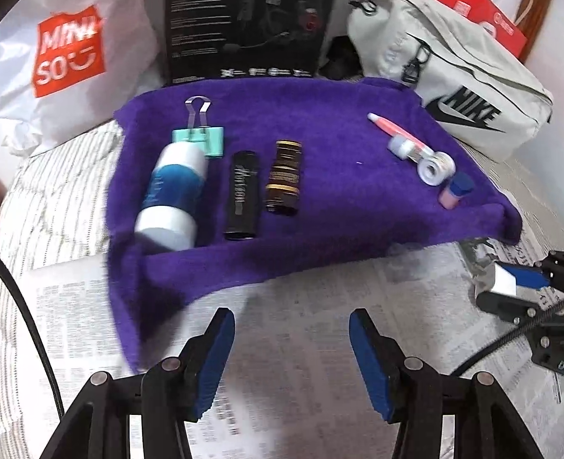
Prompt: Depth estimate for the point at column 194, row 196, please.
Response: 0.152 m

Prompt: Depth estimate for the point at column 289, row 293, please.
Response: 0.154 m

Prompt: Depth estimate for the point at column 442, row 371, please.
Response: 0.129 m

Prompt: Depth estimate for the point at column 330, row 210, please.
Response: 0.190 m

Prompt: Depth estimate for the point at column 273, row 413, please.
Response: 0.112 m

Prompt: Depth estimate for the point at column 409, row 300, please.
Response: 0.159 m

